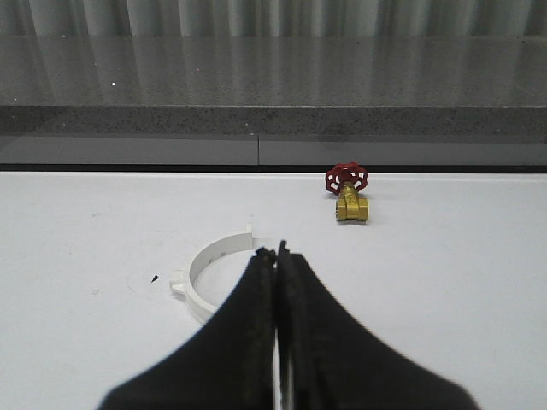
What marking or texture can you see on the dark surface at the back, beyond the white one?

Fine, light speckles

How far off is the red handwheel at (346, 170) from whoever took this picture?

51 cm

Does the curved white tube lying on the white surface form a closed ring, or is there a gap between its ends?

It is open, with a gap between its ends.

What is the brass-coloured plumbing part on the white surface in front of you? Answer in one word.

Valve

